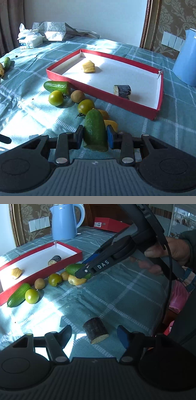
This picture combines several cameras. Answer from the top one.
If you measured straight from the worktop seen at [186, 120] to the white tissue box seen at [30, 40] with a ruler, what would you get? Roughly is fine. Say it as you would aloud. seventy-eight centimetres
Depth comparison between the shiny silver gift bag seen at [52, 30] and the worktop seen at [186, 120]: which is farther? the shiny silver gift bag
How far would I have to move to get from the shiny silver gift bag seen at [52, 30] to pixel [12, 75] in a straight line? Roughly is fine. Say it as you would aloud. forty centimetres
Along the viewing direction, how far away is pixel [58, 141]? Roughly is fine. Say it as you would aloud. eight centimetres
